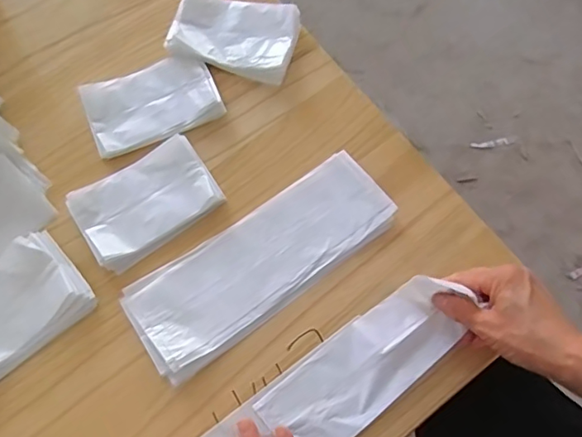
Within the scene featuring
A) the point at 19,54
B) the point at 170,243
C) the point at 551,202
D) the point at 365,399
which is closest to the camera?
the point at 365,399

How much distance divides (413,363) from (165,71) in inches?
14.84

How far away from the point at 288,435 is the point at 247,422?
0.03m

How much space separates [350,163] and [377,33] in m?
0.68

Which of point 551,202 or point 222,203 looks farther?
point 551,202

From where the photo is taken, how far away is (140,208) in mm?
512

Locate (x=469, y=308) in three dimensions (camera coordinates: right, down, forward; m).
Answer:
(0.148, 0.074, 0.446)

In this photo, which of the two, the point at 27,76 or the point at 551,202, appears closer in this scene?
the point at 27,76

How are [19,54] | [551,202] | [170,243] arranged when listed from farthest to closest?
1. [551,202]
2. [19,54]
3. [170,243]

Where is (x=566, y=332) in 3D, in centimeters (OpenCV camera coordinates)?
(20.0, 8.2, 39.1)

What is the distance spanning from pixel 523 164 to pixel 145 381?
846 mm

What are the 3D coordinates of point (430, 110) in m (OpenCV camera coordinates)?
(0.274, -0.212, 1.059)

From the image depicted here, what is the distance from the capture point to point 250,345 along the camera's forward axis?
480mm

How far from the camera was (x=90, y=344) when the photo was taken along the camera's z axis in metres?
0.48

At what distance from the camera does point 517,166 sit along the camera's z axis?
1038 mm

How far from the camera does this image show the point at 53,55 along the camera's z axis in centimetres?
57.0

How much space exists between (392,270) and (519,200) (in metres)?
0.62

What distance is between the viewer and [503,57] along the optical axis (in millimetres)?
1119

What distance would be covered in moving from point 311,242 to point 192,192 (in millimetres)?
122

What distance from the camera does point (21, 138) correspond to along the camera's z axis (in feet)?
1.75

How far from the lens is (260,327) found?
0.48 meters

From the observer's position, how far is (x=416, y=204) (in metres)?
0.53
